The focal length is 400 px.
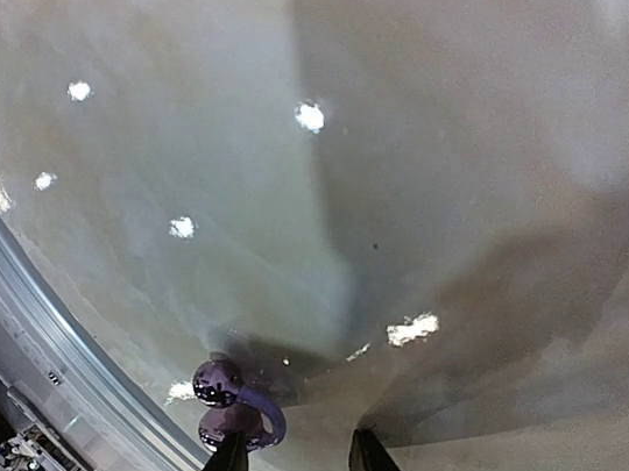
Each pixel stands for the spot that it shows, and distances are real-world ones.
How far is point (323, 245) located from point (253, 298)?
0.02 metres

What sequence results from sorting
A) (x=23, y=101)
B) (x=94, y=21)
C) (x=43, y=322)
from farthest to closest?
(x=43, y=322) > (x=23, y=101) > (x=94, y=21)

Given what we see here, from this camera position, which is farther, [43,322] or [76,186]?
[43,322]

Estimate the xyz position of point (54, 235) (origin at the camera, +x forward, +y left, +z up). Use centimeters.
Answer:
(10.9, 8.4, 0.0)

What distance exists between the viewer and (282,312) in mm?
80

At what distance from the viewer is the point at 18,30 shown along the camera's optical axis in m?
0.07

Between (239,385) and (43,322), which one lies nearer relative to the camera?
(239,385)

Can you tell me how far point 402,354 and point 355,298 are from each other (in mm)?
15

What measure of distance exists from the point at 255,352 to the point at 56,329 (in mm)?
128

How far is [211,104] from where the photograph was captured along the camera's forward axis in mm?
61

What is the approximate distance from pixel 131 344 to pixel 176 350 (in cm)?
2.6

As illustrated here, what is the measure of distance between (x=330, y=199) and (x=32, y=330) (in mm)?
210

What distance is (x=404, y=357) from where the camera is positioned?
0.07 meters

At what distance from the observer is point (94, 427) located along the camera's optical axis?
0.762ft

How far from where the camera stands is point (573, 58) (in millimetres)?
37

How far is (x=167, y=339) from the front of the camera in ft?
0.35

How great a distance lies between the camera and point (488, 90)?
0.04 m

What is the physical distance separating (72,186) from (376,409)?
0.09 m

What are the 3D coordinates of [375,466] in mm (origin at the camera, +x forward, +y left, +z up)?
(72, -13, -48)

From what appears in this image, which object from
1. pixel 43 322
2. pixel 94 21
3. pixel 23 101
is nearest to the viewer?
pixel 94 21

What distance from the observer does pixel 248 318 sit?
86 millimetres

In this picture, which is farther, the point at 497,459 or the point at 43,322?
the point at 43,322

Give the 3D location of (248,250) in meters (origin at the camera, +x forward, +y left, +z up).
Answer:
(0.075, 0.013, -0.003)
